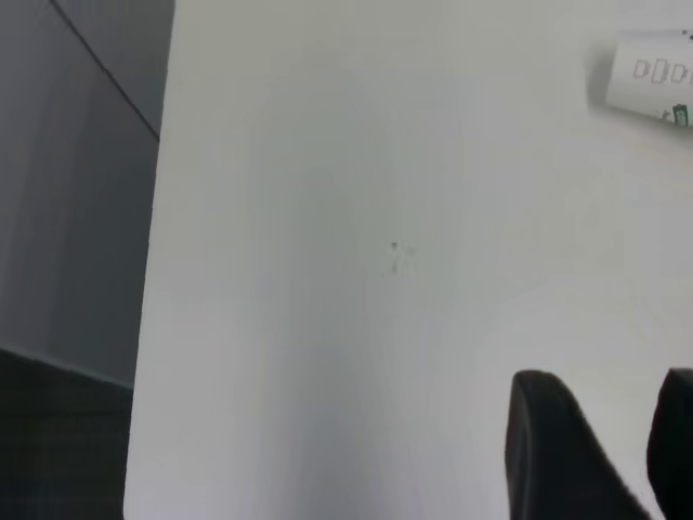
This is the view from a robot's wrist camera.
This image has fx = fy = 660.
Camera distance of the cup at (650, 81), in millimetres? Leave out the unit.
533
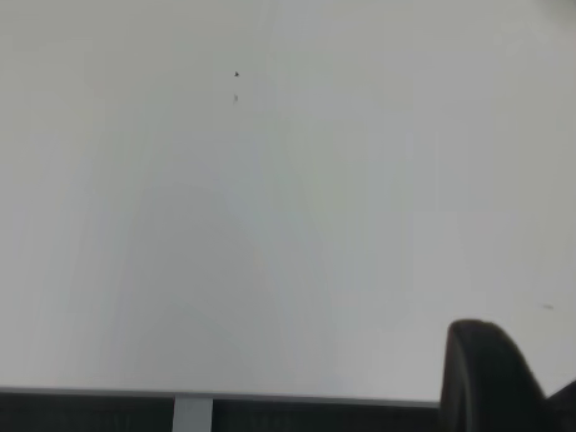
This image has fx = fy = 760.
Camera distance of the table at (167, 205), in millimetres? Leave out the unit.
518
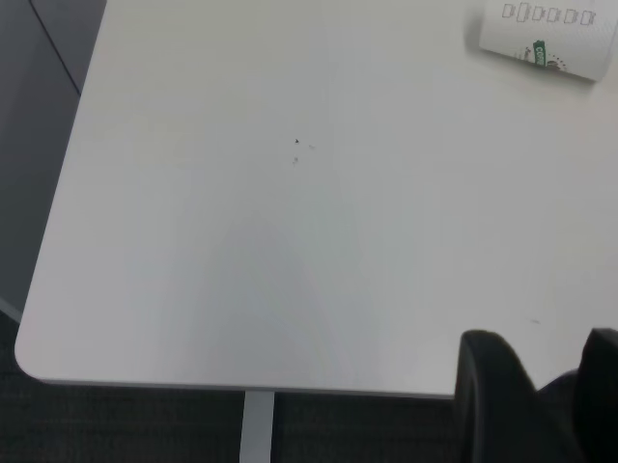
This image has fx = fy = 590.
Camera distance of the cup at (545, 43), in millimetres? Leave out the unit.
566
